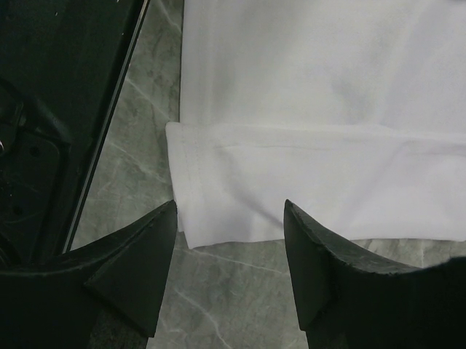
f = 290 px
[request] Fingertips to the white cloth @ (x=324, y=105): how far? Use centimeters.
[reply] My estimate: 9.9 centimetres.
